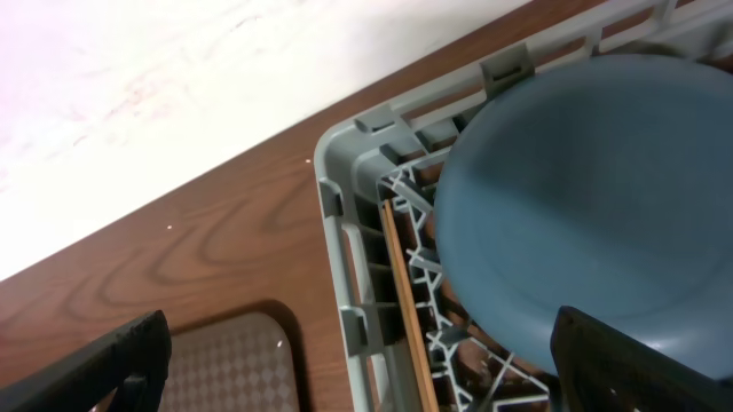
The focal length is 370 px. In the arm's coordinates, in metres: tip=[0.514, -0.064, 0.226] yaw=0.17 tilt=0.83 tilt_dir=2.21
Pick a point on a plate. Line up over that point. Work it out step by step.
Plate: at (573, 182)
Where the gripper would land: (478, 327)
Offset right in the image ≈ 0.062 m
Offset up in the image ≈ 0.076 m
Image right, in the arm's axes = (cos(yaw), sin(yaw)) = (cos(0.17), sin(0.17)) = (0.986, 0.169)
Image up, in the arm's axes = (-sin(yaw), cos(yaw)) = (-0.169, 0.986)
Move = offset right × image right + offset up × image up = 0.062 × (0.986, 0.169) + 0.076 × (-0.169, 0.986) = (0.048, 0.085) m
Goal = tip + move = (0.514, -0.064) + (0.048, 0.085) = (0.562, 0.021) m
Length of the move = √(0.048² + 0.085²) = 0.098 m
Already lined up (within 0.02 m)? 0.098 ≥ 0.02, so no
